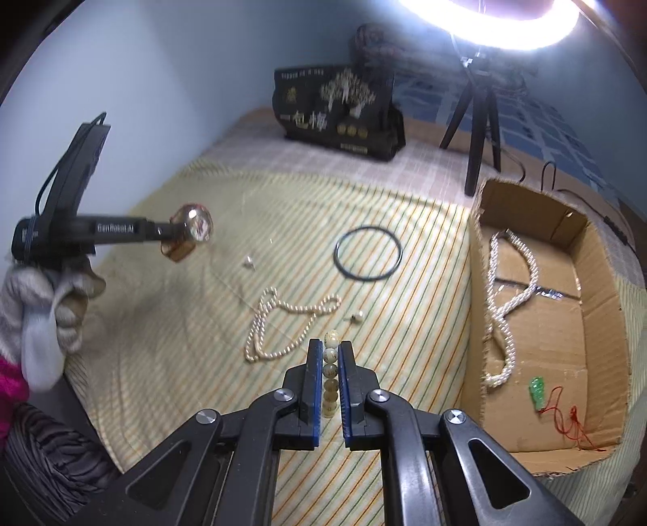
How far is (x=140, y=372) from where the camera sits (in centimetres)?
21.6

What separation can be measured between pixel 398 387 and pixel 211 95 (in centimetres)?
64.8

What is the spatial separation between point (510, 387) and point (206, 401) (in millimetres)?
270

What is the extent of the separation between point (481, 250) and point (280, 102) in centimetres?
41.6

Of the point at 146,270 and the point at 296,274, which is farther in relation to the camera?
the point at 146,270

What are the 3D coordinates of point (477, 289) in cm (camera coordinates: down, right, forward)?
(0.6, 12.2, 17.4)

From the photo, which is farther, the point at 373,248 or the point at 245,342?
the point at 373,248

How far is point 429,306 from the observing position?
8.25 inches

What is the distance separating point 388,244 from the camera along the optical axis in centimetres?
25.2

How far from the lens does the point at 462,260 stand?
8.97 inches

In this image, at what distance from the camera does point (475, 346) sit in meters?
0.152

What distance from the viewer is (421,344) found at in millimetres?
192

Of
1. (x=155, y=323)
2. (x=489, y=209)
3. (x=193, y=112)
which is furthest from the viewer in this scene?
(x=193, y=112)

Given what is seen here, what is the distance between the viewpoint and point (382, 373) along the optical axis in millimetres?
188

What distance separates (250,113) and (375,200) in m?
0.491

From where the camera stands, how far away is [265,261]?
0.266 m

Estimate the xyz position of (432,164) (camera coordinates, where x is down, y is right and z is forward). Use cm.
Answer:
(-17.7, 16.2, 32.4)

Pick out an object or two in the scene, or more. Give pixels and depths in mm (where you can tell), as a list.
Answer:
- dark printed bag [335, 109]: 316 mm
- black ring [368, 252]
- pearl necklace [279, 323]
